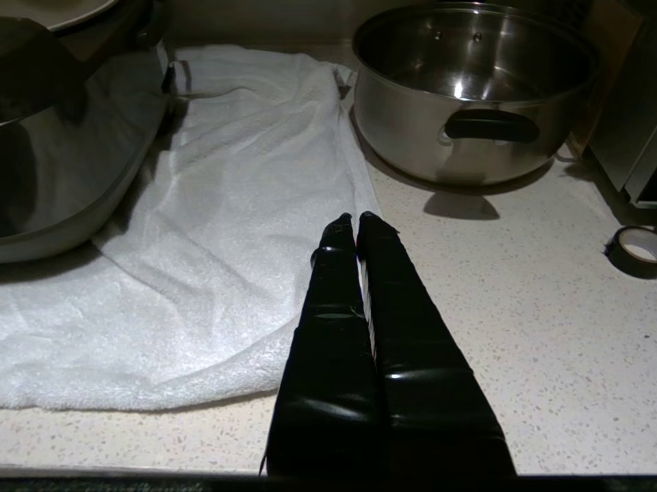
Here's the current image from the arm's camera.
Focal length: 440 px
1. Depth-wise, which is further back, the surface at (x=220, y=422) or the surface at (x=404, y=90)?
The surface at (x=404, y=90) lies farther out.
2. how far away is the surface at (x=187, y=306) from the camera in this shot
About 356 mm.
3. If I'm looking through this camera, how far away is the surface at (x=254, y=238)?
Approximately 411 mm.
